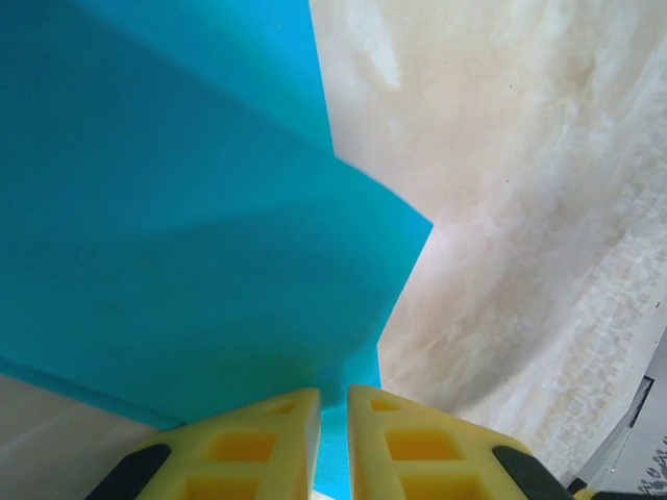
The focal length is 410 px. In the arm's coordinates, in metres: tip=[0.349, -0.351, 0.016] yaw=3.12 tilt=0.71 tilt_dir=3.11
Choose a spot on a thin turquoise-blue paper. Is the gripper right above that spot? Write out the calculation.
Thin turquoise-blue paper: at (200, 266)
Going straight down, the gripper lands at: (324, 397)
Gap right in the picture ≈ -0.023 m
Gap up in the picture ≈ 0.042 m
Picture right, in the arm's axes = (cos(yaw), sin(yaw)) = (cos(3.12), sin(3.12)) = (-1.000, 0.022)
Picture up, in the arm's axes = (-sin(yaw), cos(yaw)) = (-0.022, -1.000)
Move = gap right × picture right + gap up × picture up = -0.023 × (-1.000, 0.022) + 0.042 × (-0.022, -1.000) = (0.022, -0.043) m
New position = tip + move = (0.349, -0.351) + (0.022, -0.043) = (0.371, -0.394) m
Length of the move = √(0.022² + (-0.043)²) = 0.048 m
Lined up (within 0.02 m)? 0.048 ≥ 0.02, so no
